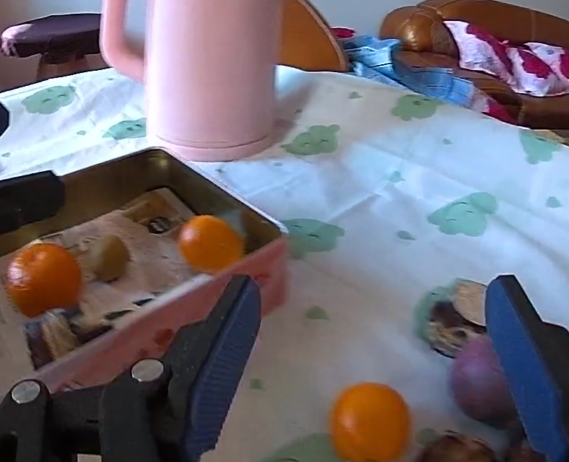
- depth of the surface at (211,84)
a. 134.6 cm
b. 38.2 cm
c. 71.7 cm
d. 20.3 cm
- b
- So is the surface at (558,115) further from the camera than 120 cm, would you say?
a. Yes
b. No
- a
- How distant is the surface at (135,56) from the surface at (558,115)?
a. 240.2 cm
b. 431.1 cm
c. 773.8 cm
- a
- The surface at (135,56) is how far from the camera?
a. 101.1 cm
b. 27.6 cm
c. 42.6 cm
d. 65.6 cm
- c
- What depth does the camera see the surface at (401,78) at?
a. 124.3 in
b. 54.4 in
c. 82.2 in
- b
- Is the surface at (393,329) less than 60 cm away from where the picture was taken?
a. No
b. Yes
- b
